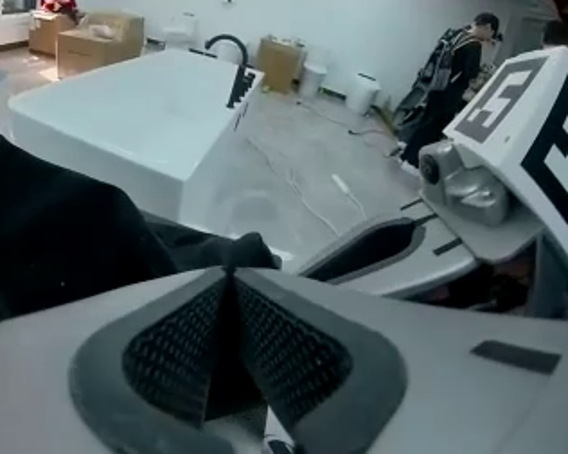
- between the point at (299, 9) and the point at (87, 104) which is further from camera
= point at (299, 9)
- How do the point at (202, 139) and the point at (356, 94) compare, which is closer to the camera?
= point at (202, 139)
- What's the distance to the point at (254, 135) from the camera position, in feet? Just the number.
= 7.7
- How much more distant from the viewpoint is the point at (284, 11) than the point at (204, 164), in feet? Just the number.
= 8.4
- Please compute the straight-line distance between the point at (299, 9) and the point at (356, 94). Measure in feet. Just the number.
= 5.3
